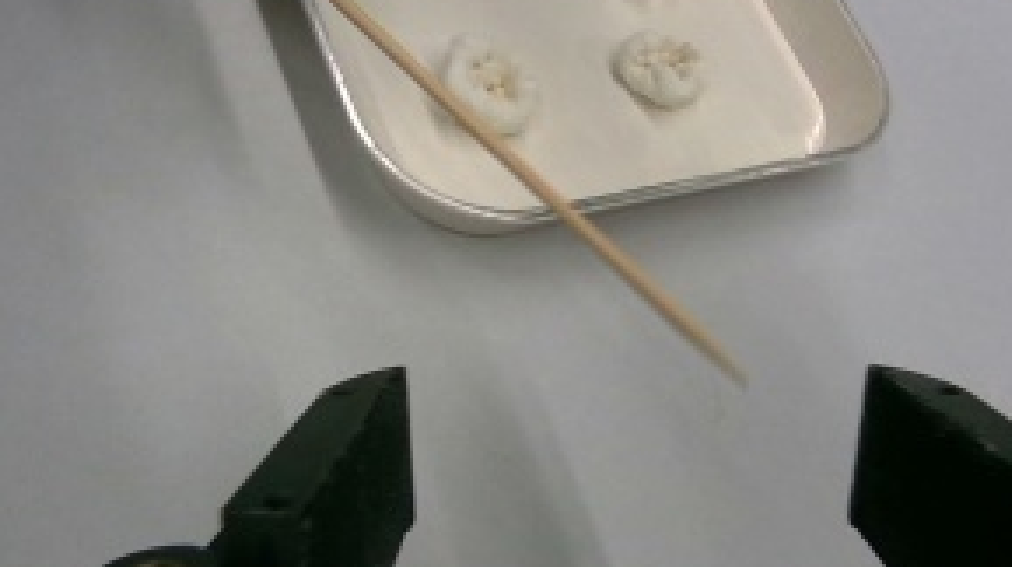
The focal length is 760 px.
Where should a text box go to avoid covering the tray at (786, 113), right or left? Left.
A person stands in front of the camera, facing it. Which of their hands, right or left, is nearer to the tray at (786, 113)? Left.
